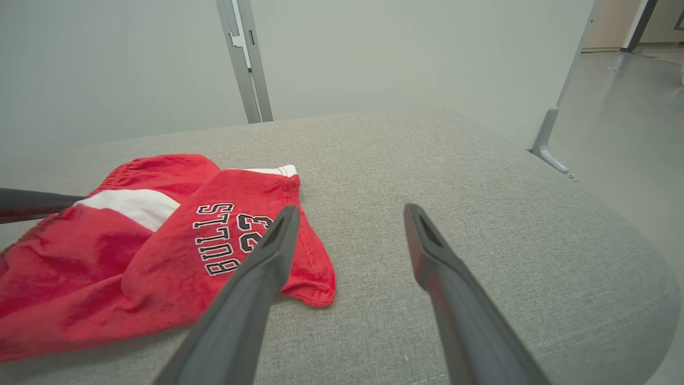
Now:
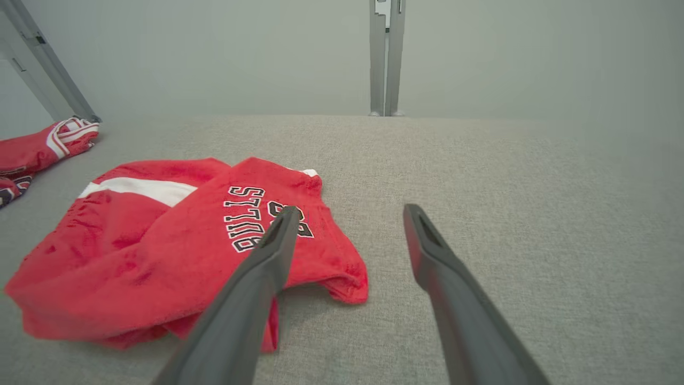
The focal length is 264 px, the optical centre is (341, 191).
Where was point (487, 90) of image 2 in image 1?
[341, 99]
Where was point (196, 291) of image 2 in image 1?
[51, 223]
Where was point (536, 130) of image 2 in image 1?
[359, 114]
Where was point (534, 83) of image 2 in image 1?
[373, 89]
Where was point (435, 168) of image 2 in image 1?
[279, 145]
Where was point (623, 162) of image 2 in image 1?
[411, 122]
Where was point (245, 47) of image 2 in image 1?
[111, 85]
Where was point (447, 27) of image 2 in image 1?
[295, 53]
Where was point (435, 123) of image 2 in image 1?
[287, 120]
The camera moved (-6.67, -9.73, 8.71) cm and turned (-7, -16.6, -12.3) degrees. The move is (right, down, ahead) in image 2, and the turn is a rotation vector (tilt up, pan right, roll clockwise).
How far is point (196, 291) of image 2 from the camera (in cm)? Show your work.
Match in image 1: (51, 223)
Lens distortion: too large to triangulate
Depth by eye ≈ 14.6 cm
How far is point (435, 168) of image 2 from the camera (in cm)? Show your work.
Match in image 1: (279, 145)
Lens distortion: small
With the camera's turn undone = (279, 145) rotated by (7, 16.6, 12.3) degrees = (370, 108)
Shift in x = 370 − 435 = -65 px
Pixels from centre = 370 − 341 = 29 px
Depth = (focal length × move right − pixels from centre × move ahead) / shift = (264 × (-6.67) − 29 × 8.71) / (-65) = (-1760.88 − 252.59) / (-65) = -2013.47 / (-65) = 31.0 cm
